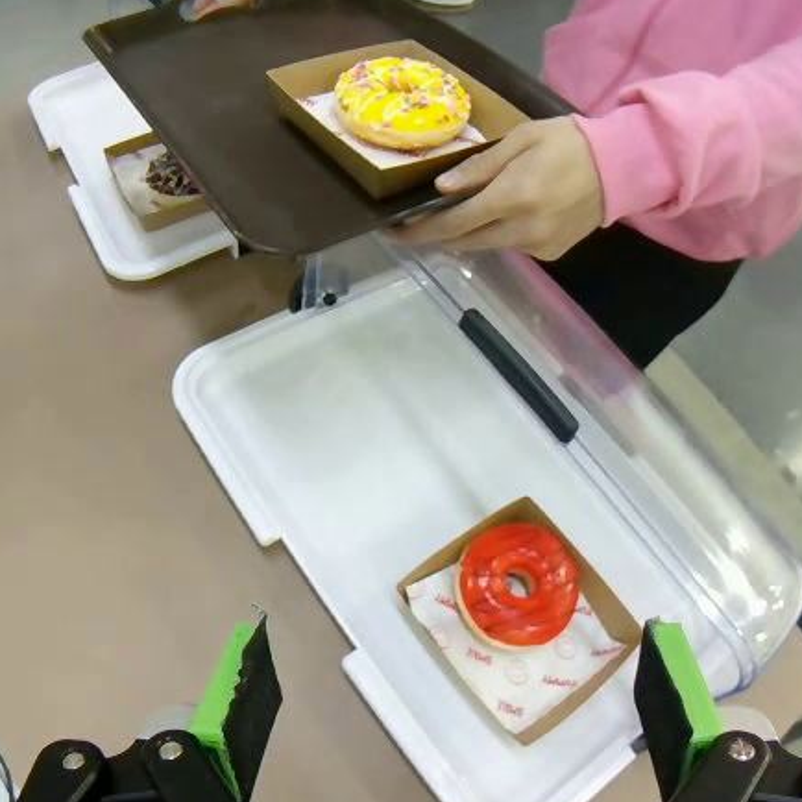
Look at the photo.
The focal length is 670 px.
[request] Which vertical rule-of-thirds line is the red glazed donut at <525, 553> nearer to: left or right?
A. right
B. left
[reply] A
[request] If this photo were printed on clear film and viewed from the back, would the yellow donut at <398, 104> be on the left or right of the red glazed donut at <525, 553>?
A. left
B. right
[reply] B
